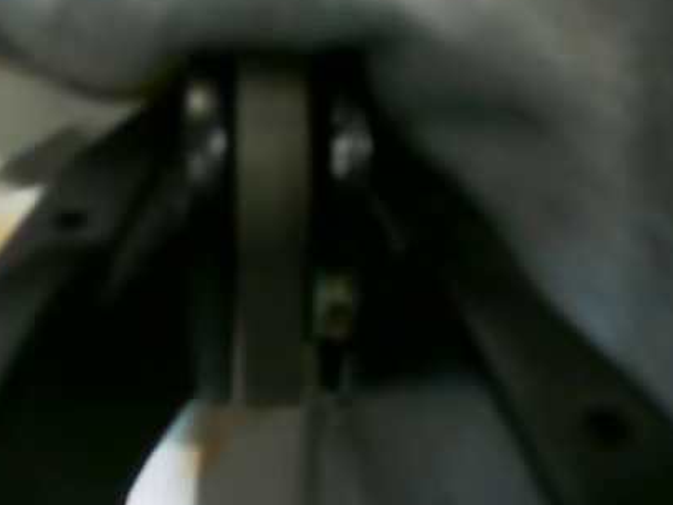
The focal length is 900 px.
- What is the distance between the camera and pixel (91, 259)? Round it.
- From the lens, pixel (91, 259) is about 8 cm away.
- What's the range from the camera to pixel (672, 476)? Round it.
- The z-distance from the camera to pixel (672, 476) is 7 cm.
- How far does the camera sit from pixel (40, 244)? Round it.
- In this image, the depth of pixel (40, 244) is roughly 8 cm.
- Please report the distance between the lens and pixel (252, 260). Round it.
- From the viewpoint of this photo, pixel (252, 260) is 10 cm away.
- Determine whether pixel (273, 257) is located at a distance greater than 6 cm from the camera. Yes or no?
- yes
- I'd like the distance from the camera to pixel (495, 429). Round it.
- The camera is separated from pixel (495, 429) by 7 cm.
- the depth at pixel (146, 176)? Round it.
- The camera's distance to pixel (146, 176) comes out to 9 cm.
